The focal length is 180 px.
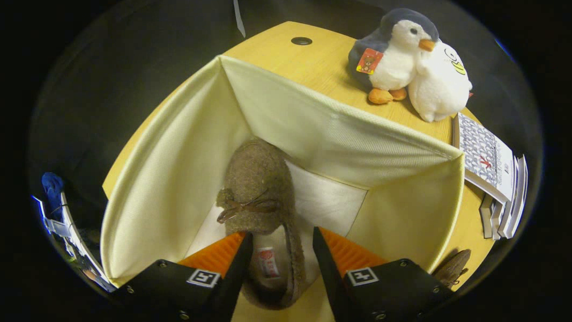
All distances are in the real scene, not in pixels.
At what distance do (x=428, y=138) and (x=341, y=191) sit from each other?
0.547 ft

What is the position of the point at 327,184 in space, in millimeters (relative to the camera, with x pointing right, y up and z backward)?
(58, -37, -237)

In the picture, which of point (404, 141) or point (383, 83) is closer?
point (404, 141)

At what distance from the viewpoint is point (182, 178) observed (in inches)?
5.87

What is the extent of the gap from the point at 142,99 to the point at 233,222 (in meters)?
0.759

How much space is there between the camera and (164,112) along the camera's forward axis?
102 millimetres

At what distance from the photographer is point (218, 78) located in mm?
126

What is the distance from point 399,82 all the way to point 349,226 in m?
0.283

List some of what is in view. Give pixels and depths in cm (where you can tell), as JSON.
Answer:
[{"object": "wooden table", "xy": [311, 63], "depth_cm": 32.9}, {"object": "open cream fabric storage box", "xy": [343, 138], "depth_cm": 12.3}, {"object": "brown woolly slipper", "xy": [261, 213]}]

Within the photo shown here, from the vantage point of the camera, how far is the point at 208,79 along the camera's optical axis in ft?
0.389

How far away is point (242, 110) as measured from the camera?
0.596 ft

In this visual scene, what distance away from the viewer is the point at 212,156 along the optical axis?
0.179m

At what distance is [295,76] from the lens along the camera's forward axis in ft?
1.035

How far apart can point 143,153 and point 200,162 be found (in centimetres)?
7.0

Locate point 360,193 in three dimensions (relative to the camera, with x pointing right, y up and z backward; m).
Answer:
(0.106, -0.053, -0.230)

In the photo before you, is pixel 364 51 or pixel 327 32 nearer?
pixel 364 51

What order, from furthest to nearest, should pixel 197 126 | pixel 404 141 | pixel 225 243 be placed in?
pixel 197 126, pixel 225 243, pixel 404 141

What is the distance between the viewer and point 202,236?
212 mm
